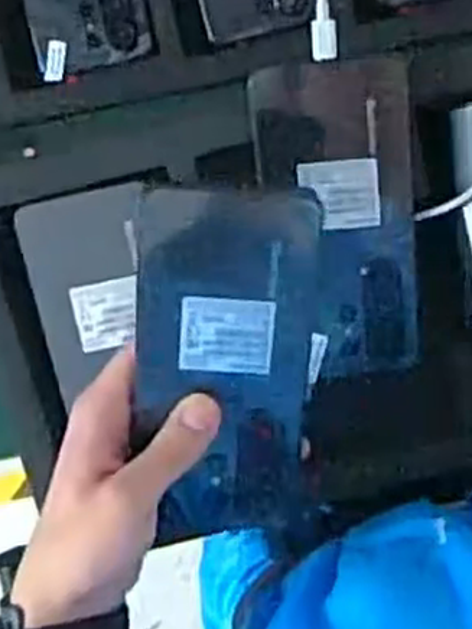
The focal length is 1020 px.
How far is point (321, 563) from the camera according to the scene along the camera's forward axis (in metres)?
0.504

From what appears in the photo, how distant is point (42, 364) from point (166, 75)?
23.6 centimetres

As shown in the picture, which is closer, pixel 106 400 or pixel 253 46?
pixel 106 400

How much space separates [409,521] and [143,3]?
39.2 centimetres

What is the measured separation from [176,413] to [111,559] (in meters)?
0.070

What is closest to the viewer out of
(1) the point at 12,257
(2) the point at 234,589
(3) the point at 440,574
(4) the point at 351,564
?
(3) the point at 440,574

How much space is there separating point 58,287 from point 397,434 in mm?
201

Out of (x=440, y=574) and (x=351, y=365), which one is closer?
(x=440, y=574)

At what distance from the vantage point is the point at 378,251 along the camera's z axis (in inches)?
21.39

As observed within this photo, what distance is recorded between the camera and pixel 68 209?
547mm

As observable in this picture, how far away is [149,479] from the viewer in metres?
0.453

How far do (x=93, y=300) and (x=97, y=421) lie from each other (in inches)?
4.66

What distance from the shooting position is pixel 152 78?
691 millimetres

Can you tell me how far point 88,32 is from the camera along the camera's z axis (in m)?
0.692

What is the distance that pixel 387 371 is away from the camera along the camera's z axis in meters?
0.554

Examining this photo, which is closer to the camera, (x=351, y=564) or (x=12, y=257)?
(x=351, y=564)

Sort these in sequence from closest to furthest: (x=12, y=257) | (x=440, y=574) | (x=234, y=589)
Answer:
(x=440, y=574), (x=12, y=257), (x=234, y=589)

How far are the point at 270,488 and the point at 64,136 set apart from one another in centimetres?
25.4

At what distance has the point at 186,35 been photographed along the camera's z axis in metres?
0.690

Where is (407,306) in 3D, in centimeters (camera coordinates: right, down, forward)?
(9.4, -0.4, 55.2)

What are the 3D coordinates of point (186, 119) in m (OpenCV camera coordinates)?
(-0.028, -0.114, 0.596)

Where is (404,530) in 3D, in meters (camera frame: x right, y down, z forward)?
(0.082, 0.104, 0.489)

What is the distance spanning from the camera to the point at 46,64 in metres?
0.696
